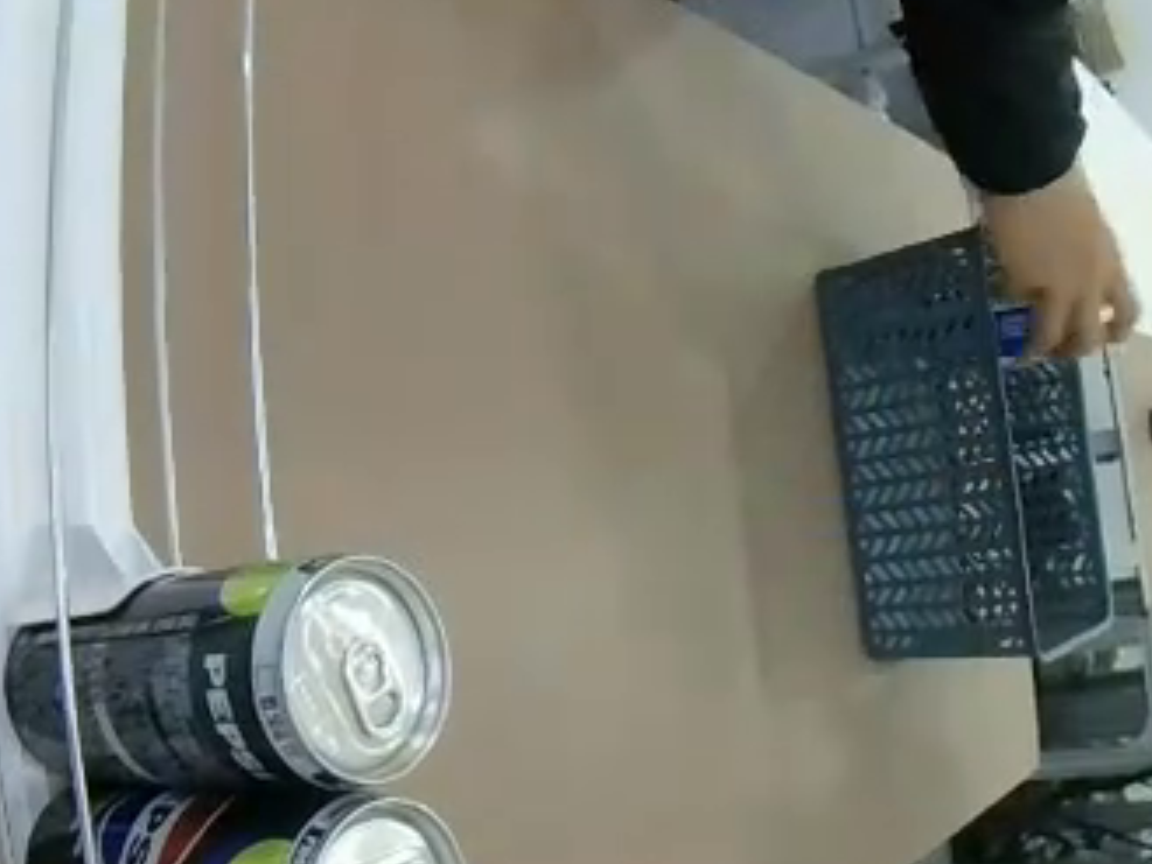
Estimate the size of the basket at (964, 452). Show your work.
Actual span ≈ 28.0 cm
Edges: (936, 243), (993, 655)
Span in pixels = √((993 - 936)² + (655 - 243)²) = 416 px
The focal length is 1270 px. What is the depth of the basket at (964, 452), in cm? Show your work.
Depth = focal length · actual span / span in pixels = 1270 · 28.0 / 416 = 85.5 cm
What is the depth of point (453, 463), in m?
0.540
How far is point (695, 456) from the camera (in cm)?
71.4
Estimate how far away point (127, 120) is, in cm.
40.2
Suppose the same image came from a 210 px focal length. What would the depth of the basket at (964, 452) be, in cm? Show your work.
Depth = focal length · actual span / span in pixels = 210 · 28.0 / 416 = 14.1 cm
